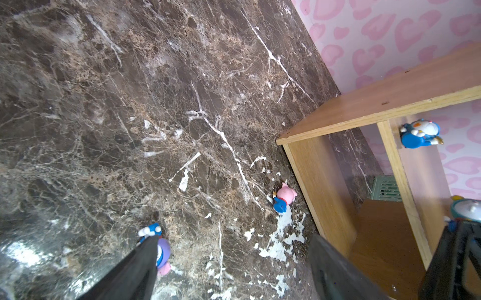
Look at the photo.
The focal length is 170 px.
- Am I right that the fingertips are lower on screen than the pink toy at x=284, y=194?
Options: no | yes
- yes
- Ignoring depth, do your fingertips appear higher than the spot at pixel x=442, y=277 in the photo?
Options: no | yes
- yes
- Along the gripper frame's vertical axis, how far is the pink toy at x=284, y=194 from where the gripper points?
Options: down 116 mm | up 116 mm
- down 116 mm
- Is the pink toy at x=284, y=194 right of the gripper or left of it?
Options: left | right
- right
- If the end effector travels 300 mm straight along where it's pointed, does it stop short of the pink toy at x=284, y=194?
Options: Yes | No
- No
